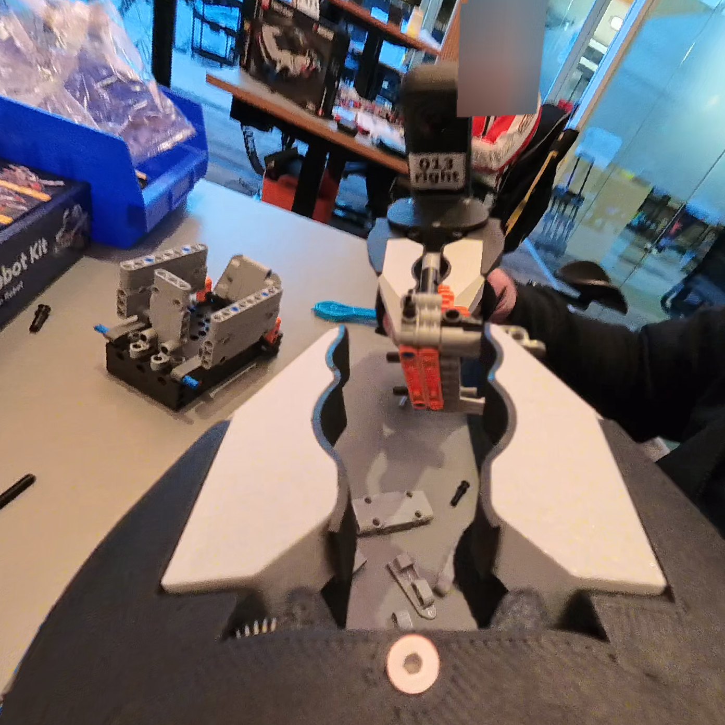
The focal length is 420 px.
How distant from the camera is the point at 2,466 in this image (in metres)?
0.241

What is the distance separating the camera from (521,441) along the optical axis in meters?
0.082

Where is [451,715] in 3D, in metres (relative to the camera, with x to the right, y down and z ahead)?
(0.010, 0.038, 0.043)

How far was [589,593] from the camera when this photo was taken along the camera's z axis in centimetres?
5.6

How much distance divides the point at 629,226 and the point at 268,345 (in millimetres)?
3330

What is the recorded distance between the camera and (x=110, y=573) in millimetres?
68

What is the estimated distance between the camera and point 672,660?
0.154ft

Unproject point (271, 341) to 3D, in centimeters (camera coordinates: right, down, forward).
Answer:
(-7.0, -1.6, 35.7)

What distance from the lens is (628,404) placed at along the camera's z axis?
39.0cm

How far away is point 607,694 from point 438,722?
19 mm

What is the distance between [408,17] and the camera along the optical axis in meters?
2.442

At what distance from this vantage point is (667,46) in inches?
106.62

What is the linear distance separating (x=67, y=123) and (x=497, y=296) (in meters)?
0.349

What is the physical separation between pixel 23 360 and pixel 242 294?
5.54 inches

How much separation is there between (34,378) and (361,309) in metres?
0.275

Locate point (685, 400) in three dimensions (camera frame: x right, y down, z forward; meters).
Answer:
(0.307, 0.036, 0.357)

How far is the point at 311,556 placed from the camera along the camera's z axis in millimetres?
69
